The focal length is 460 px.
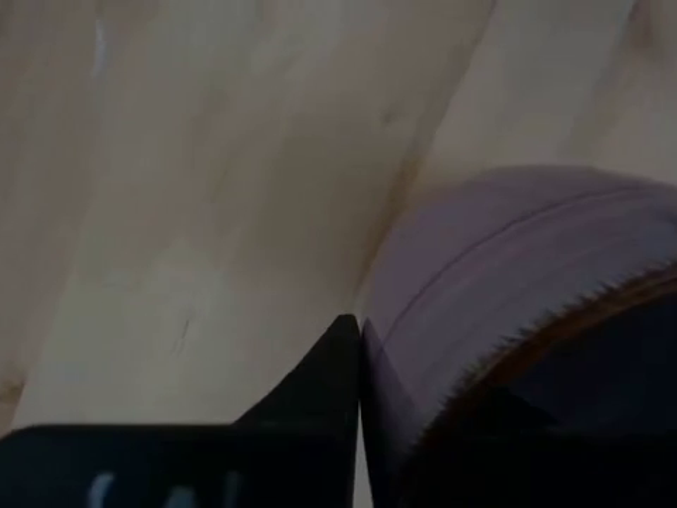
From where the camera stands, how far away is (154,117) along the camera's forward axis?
5.38 inches

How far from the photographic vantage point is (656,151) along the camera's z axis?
0.600 ft

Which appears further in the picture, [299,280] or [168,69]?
[299,280]

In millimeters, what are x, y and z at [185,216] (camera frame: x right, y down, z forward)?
(-49, -12, 146)

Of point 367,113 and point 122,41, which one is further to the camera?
point 367,113

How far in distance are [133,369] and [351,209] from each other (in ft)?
0.305

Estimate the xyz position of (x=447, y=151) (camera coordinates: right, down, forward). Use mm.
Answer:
(38, -36, 161)

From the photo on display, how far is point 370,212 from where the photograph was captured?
0.526 ft

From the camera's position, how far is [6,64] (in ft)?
0.410

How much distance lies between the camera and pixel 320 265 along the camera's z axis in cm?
16.1

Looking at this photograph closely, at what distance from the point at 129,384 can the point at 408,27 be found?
15.2 centimetres

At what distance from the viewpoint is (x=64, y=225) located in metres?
0.139

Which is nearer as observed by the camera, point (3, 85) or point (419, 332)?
point (419, 332)

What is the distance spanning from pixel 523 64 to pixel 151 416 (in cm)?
18.1

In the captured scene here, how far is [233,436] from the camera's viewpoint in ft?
0.113

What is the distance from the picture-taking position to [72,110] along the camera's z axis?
13.1cm
